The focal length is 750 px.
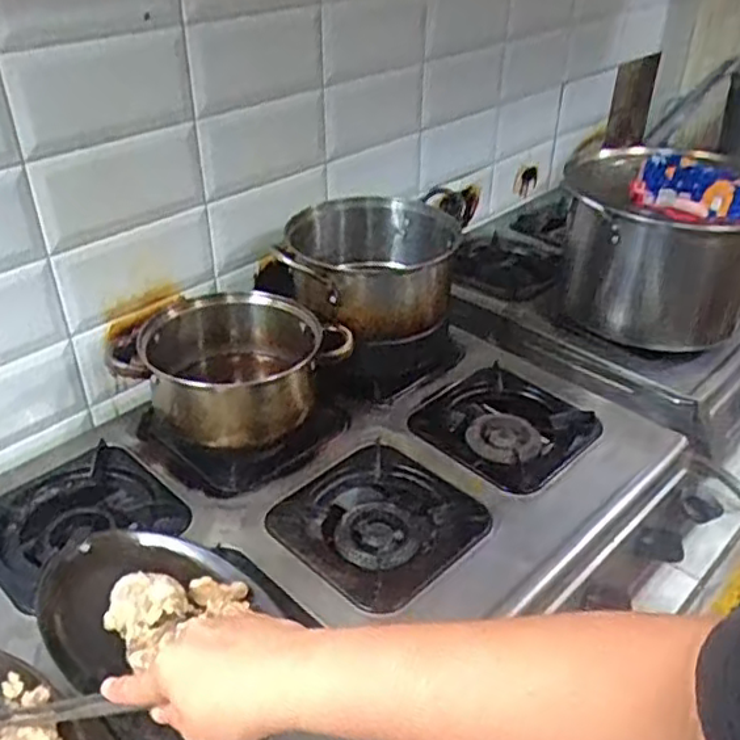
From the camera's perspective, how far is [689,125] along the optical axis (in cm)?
119.4

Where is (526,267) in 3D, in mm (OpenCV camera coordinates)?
(259, -170, 1246)

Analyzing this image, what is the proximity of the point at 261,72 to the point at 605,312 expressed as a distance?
64.6 centimetres

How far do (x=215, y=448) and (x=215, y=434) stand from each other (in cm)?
2.5

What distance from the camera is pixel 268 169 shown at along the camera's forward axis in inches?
43.78

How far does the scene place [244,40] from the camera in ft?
3.65

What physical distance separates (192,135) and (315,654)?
0.68 meters

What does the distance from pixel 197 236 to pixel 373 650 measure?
67.1 cm

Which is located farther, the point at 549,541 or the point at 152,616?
the point at 549,541

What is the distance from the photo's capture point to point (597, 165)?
1041mm

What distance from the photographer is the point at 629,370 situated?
0.98 meters

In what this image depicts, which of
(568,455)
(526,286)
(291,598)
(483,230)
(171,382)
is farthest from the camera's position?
(483,230)

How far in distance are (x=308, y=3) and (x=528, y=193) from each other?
2.144 ft

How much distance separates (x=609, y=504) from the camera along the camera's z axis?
787 millimetres

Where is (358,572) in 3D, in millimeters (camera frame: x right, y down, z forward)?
(-11, 194, 721)

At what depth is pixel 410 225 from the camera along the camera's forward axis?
3.287 feet

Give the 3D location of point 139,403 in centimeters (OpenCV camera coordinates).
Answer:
(-28.8, 4.2, 94.1)

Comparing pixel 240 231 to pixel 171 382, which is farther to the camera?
pixel 240 231

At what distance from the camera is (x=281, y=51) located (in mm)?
1062

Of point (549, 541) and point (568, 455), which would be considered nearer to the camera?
point (549, 541)

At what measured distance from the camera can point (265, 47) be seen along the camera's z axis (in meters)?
1.08

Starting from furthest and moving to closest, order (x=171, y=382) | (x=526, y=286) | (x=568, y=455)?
(x=526, y=286) > (x=568, y=455) > (x=171, y=382)

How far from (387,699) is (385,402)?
559mm
